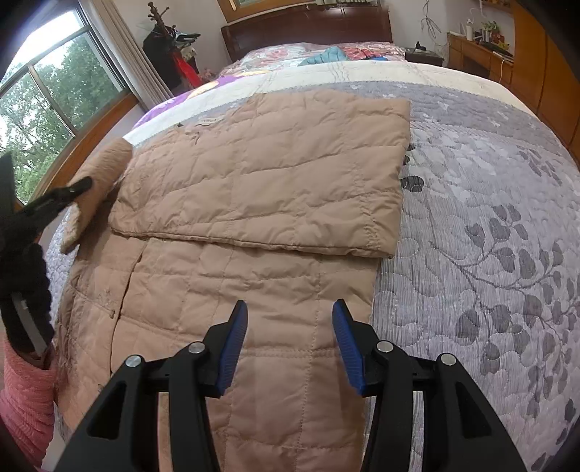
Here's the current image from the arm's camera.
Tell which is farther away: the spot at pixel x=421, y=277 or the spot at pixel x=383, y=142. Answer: the spot at pixel x=383, y=142
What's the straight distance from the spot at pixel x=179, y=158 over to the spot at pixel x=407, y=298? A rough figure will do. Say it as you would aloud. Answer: thirty-two centimetres
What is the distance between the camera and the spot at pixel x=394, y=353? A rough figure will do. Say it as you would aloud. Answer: seven centimetres
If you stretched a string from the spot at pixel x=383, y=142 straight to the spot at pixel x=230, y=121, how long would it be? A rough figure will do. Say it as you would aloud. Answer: twenty-five centimetres
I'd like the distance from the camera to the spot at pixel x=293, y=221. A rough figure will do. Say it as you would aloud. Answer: sixteen centimetres
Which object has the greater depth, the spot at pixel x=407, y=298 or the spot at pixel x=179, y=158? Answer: the spot at pixel x=179, y=158
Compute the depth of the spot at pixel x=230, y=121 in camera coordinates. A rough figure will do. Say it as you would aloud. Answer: thirty centimetres
